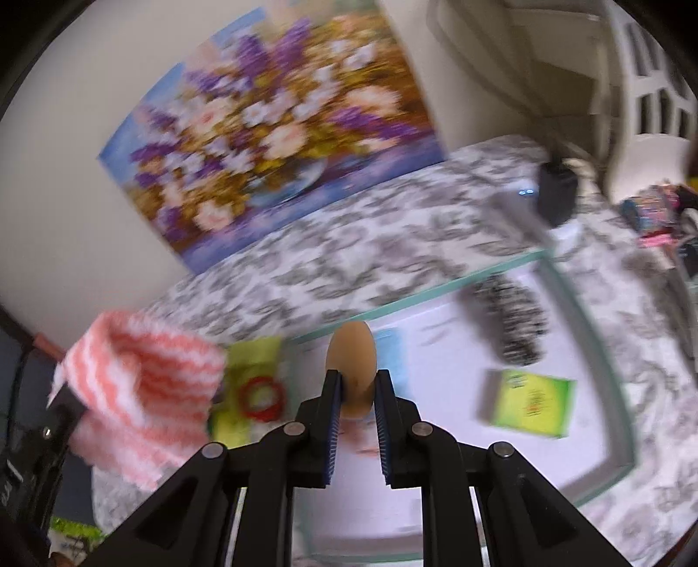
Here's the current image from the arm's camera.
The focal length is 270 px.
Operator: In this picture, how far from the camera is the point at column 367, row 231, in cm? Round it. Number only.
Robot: 38
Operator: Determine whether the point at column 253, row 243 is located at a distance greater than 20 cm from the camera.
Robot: yes
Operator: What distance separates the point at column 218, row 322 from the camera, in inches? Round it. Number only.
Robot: 16
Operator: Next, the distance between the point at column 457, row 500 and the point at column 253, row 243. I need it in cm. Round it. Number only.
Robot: 55
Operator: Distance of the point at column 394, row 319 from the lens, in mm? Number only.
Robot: 280
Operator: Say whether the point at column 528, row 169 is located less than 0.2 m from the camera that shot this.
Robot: no
